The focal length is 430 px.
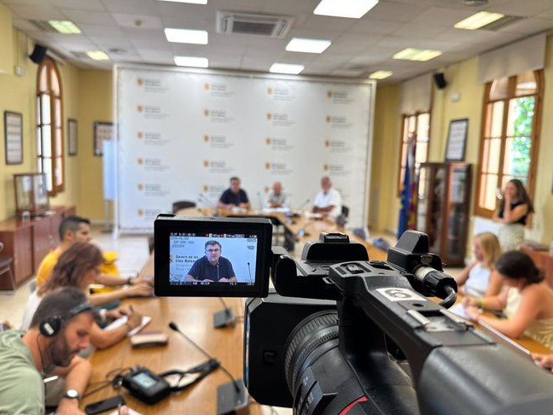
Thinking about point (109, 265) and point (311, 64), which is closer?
point (109, 265)

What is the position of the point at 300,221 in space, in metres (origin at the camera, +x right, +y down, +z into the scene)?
(0.33, 0.19, 5.80)

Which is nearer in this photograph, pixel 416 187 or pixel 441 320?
pixel 441 320

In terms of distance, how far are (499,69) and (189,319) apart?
17.1ft

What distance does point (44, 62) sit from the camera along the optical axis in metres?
6.62

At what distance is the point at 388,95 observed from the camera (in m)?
8.92

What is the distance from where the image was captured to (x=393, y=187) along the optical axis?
29.6 feet

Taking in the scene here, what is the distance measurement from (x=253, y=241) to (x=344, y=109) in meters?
7.68

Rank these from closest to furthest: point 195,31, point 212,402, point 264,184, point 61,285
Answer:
1. point 212,402
2. point 61,285
3. point 195,31
4. point 264,184

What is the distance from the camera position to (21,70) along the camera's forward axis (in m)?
5.62

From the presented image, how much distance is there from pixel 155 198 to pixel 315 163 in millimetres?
2999

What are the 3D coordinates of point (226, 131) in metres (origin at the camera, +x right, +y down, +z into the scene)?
(-0.90, -1.38, 7.74)

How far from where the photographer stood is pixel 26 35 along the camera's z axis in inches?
226

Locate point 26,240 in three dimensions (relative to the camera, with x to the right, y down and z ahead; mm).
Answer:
(-2854, 374, 4907)

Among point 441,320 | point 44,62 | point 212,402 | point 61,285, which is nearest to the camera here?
point 441,320

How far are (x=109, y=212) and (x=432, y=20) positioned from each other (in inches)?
265

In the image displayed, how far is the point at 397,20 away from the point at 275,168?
384cm

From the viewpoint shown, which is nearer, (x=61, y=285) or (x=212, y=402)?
(x=212, y=402)

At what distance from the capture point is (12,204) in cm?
537

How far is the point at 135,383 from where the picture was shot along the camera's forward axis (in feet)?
5.23

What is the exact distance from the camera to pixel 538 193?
495 cm

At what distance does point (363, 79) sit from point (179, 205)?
4.19 m

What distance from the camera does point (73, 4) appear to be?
4.41 m
